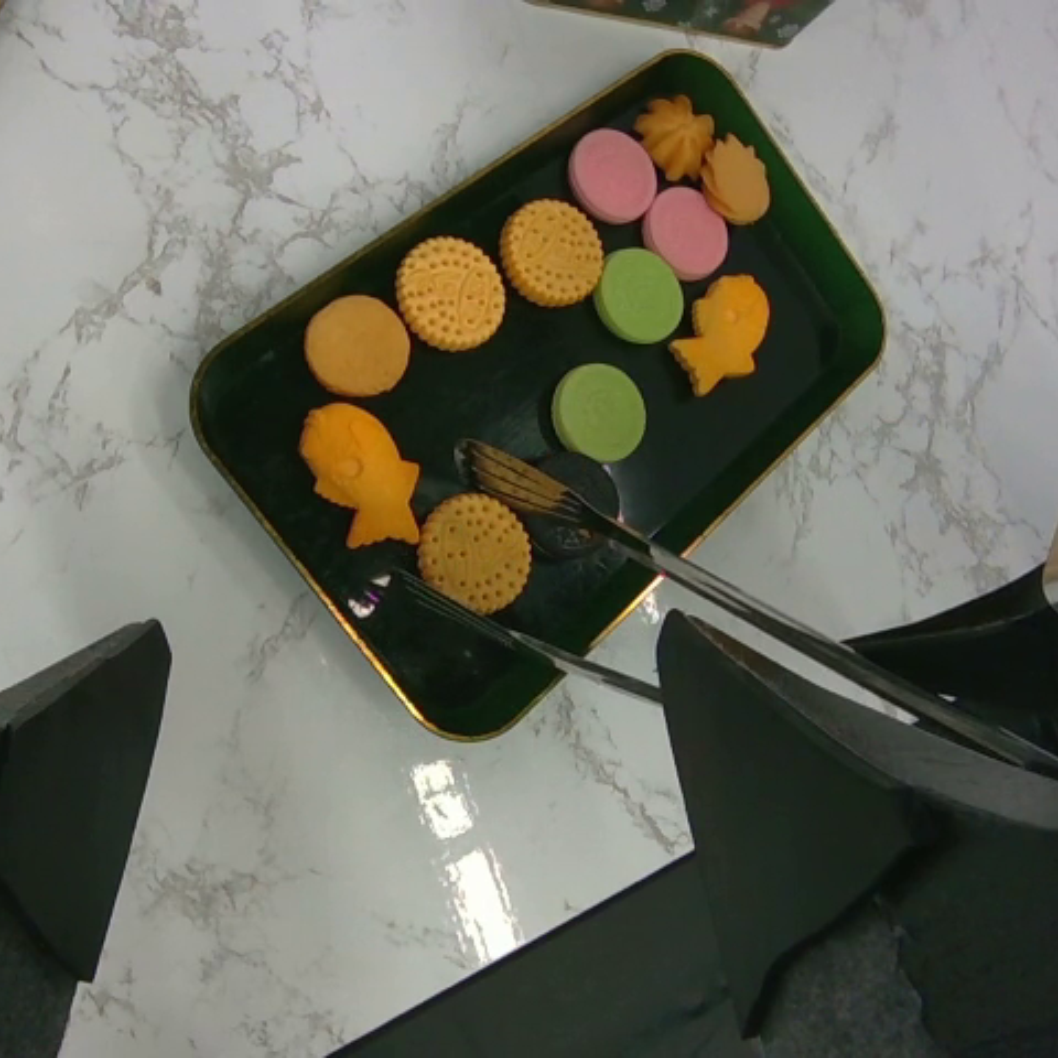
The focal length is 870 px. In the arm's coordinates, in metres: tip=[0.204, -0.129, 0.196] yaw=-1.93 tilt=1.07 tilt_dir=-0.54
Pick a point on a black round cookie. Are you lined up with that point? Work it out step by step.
Black round cookie: at (585, 474)
Where the gripper would land if lowered straight down: (258, 660)
Offset right in the picture ≈ 0.132 m
Offset up in the picture ≈ 0.077 m
Picture right, in the arm's axes = (cos(yaw), sin(yaw)) = (cos(-1.93), sin(-1.93)) = (-0.352, -0.936)
Picture up, in the arm's axes = (-sin(yaw), cos(yaw)) = (0.936, -0.352)
Move = offset right × picture right + offset up × picture up = 0.132 × (-0.352, -0.936) + 0.077 × (0.936, -0.352) = (0.026, -0.151) m
New position = tip + move = (0.204, -0.129) + (0.026, -0.151) = (0.230, -0.280) m
Length of the move = √(0.026² + (-0.151)²) = 0.153 m
Lined up (within 0.02 m)? 0.153 ≥ 0.02, so no
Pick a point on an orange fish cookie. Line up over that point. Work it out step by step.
Orange fish cookie: at (358, 468)
Where the gripper would land if lowered straight down: (258, 660)
Offset right in the picture ≈ 0.033 m
Offset up in the picture ≈ 0.072 m
Picture right, in the arm's axes = (cos(yaw), sin(yaw)) = (cos(-1.93), sin(-1.93)) = (-0.352, -0.936)
Picture up, in the arm's axes = (-sin(yaw), cos(yaw)) = (0.936, -0.352)
Move = offset right × picture right + offset up × picture up = 0.033 × (-0.352, -0.936) + 0.072 × (0.936, -0.352) = (0.056, -0.056) m
New position = tip + move = (0.204, -0.129) + (0.056, -0.056) = (0.260, -0.185) m
Length of the move = √(0.056² + (-0.056)²) = 0.079 m
Lined up before moving (within 0.02 m)? 0.079 ≥ 0.02, so no
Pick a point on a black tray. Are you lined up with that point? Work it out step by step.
Black tray: at (706, 450)
Where the gripper would land if lowered straight down: (258, 660)
Offset right in the picture ≈ 0.205 m
Offset up in the picture ≈ 0.097 m
Picture right, in the arm's axes = (cos(yaw), sin(yaw)) = (cos(-1.93), sin(-1.93)) = (-0.352, -0.936)
Picture up, in the arm's axes = (-sin(yaw), cos(yaw)) = (0.936, -0.352)
Move = offset right × picture right + offset up × picture up = 0.205 × (-0.352, -0.936) + 0.097 × (0.936, -0.352) = (0.019, -0.226) m
New position = tip + move = (0.204, -0.129) + (0.019, -0.226) = (0.223, -0.355) m
Length of the move = √(0.019² + (-0.226)²) = 0.227 m
Lined up (within 0.02 m)? 0.227 ≥ 0.02, so no
